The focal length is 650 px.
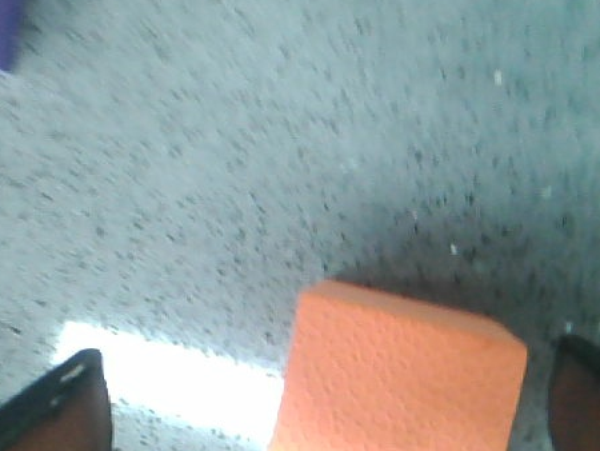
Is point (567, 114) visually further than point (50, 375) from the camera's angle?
Yes

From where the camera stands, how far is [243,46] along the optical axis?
9.25 inches

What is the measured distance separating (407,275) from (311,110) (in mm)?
67

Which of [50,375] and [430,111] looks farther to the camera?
[430,111]

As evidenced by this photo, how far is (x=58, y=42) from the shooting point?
24.3cm

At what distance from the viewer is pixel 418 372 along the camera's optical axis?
0.530 feet

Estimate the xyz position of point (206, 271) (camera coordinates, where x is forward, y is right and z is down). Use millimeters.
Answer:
(235, -33, 16)

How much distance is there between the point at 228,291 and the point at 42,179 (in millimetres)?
80

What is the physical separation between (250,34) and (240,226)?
0.069 m

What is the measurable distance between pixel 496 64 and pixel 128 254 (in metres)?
0.145

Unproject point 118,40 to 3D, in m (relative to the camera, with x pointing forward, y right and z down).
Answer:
(0.241, -0.066, -0.067)

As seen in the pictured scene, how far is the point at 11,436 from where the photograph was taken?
0.284ft

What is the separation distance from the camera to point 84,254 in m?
0.241

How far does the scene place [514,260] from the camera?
0.220 m

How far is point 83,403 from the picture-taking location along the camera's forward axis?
0.105 meters

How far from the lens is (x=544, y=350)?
21.8 cm

